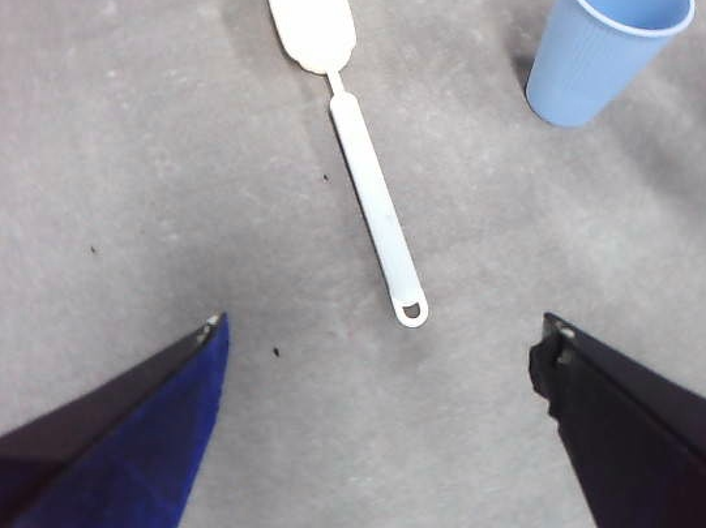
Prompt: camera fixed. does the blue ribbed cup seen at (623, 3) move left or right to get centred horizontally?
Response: left

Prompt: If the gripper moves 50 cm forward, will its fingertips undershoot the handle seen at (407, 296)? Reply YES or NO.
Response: NO

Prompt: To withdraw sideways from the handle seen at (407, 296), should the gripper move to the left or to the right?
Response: left

